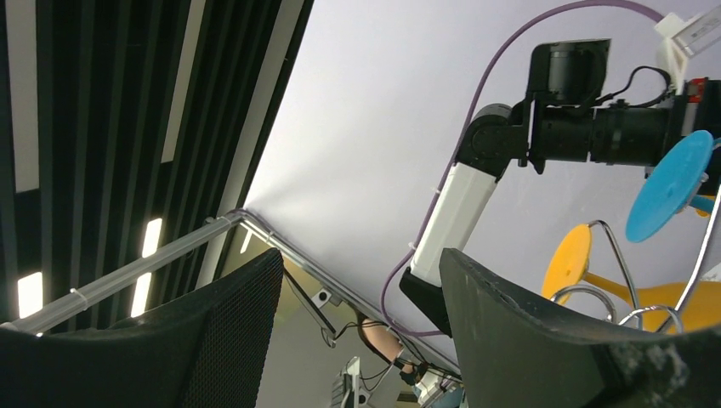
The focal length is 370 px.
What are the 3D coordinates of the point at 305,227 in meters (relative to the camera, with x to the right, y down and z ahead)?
(-0.164, 0.054, 1.032)

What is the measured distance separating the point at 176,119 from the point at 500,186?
2.072 m

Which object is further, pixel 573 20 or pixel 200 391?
pixel 573 20

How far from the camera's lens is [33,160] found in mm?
1628

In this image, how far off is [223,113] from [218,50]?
508 mm

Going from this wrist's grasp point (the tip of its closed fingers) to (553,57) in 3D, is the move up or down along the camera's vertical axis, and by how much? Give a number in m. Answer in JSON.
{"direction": "up", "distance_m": 0.165}

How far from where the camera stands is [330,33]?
0.817m

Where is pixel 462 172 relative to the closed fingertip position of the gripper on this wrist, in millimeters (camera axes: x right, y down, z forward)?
(114, -60, 274)

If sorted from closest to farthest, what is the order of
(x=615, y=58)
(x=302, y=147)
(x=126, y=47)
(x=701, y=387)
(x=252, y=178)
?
(x=701, y=387) → (x=615, y=58) → (x=302, y=147) → (x=126, y=47) → (x=252, y=178)

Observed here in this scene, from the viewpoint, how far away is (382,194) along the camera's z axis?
0.897m

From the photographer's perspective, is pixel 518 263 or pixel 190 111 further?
pixel 190 111

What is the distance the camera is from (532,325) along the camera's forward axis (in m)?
0.072

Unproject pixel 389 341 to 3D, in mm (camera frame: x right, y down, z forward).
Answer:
(72, 373, 1028)

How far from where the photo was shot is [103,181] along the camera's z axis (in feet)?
6.559

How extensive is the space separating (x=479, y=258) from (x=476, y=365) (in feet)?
2.559

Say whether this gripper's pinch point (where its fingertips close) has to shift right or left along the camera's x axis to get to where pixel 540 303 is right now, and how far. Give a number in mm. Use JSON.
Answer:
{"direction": "right", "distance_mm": 43}

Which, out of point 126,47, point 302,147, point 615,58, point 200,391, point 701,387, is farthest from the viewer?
point 126,47

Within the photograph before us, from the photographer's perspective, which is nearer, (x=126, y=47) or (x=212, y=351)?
(x=212, y=351)

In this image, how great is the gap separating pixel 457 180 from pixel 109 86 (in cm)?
194.8

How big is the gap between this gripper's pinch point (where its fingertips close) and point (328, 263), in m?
0.904

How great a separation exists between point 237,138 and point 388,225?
229.0cm

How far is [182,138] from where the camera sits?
234.6 cm

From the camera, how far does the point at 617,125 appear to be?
0.350 metres

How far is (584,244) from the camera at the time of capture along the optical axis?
27.3cm

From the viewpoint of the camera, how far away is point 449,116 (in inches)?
30.27

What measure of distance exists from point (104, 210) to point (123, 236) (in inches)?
13.17

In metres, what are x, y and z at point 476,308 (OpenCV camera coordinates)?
(0.032, 0.028, 0.103)
